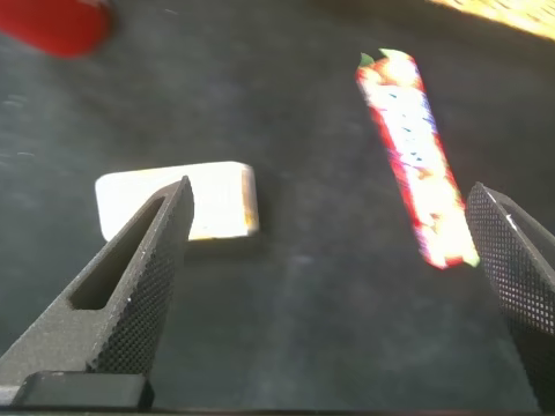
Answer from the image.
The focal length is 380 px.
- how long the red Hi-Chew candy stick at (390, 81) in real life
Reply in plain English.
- Somewhere around 127 mm.
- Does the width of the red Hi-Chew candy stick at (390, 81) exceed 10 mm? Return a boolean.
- true
